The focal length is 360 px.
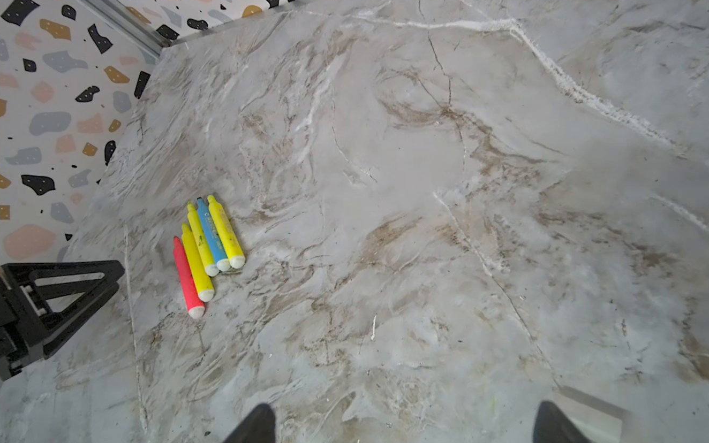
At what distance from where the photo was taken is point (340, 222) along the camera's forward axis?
14.06 inches

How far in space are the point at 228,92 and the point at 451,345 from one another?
1.582 feet

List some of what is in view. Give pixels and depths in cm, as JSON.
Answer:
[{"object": "pens", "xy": [206, 249], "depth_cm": 44.0}]

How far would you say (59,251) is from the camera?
2.380 feet

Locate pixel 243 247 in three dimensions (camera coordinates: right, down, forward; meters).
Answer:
(-0.119, 0.027, 0.424)

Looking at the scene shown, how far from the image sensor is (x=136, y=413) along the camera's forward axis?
0.426m

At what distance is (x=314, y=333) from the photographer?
329 mm

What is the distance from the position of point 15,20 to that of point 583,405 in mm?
917

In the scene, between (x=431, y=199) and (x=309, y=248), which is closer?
(x=431, y=199)

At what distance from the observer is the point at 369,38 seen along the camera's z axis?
1.420 feet

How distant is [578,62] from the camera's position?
0.272 meters

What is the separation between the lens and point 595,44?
26.9 centimetres

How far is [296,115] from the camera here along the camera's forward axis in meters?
0.456

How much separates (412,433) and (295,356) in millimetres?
125

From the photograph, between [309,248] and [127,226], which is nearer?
[309,248]

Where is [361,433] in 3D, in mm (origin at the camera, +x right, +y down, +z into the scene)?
(7, 148, 274)

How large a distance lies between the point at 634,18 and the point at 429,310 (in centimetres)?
27.3

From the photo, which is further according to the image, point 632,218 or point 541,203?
point 541,203
